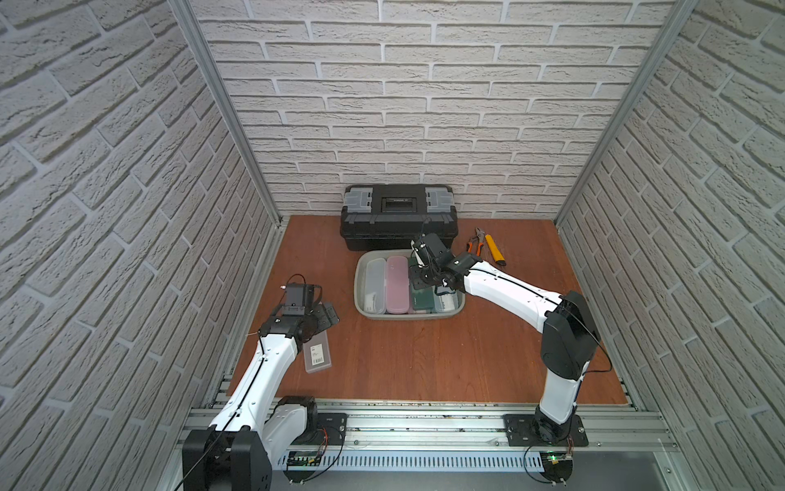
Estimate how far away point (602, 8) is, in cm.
71.9
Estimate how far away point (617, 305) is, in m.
0.93
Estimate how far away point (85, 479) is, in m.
0.52
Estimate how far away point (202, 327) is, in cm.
82.0
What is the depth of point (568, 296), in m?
0.51
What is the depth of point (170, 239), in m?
0.69
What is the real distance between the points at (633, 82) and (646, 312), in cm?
64.7
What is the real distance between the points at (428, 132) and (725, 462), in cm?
108.3
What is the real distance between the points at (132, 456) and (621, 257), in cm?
133.6
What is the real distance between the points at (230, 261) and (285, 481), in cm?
62.6
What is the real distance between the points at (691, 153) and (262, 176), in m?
1.26
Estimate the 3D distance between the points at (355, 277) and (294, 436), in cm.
47.7
